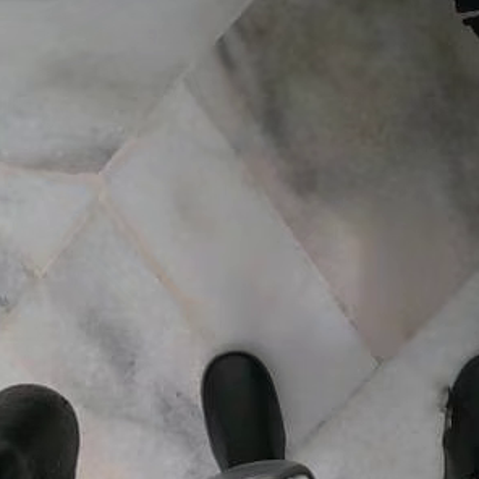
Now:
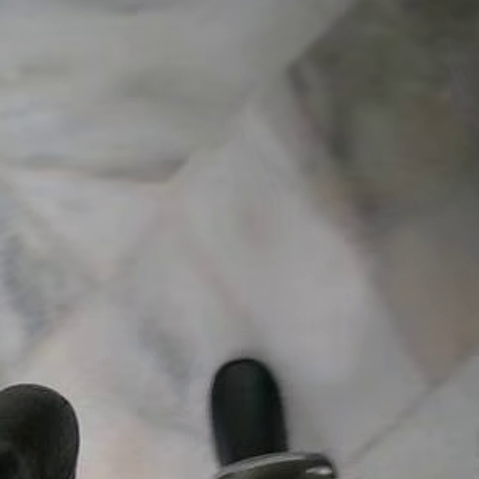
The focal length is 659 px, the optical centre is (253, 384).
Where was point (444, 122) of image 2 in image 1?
[379, 91]
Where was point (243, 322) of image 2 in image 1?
[186, 309]
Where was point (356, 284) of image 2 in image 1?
[298, 263]
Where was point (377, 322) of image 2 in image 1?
[322, 302]
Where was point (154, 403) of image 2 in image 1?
[103, 394]
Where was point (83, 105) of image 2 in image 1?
[9, 96]
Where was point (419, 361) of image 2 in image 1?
[367, 339]
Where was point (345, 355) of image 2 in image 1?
[291, 336]
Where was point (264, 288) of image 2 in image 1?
[205, 273]
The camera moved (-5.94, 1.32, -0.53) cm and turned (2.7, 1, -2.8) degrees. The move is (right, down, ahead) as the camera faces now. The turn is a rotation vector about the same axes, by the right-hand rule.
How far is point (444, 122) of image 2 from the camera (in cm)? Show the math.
In image 1: (379, 91)
Lens distortion: small
With the camera's turn undone = (379, 91) rotated by (-2.7, -1, 2.8) degrees = (378, 134)
Parallax in x = 378 − 444 = -66 px
Pixels from centre = 378 − 253 = 125 px
Depth = (focal length × move right − pixels from centre × move ahead) ÷ parallax = (659 × (-5.94) − 125 × (-0.53)) ÷ (-66) = (-3914.46 − (-66.25)) ÷ (-66) = -3848.21 ÷ (-66) = 58.3 cm
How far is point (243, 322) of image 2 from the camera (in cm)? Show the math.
In image 1: (186, 309)
Lens distortion: small
With the camera's turn undone = (186, 309) rotated by (-2.7, -1, 2.8) degrees = (178, 337)
Parallax in x = 178 − 243 = -65 px
Pixels from centre = 178 − 253 = -75 px
Depth = (focal length × move right − pixels from centre × move ahead) ÷ parallax = (659 × (-5.94) − (-75) × (-0.53)) ÷ (-65) = (-3914.46 − 39.75) ÷ (-65) = -3954.21 ÷ (-65) = 60.8 cm
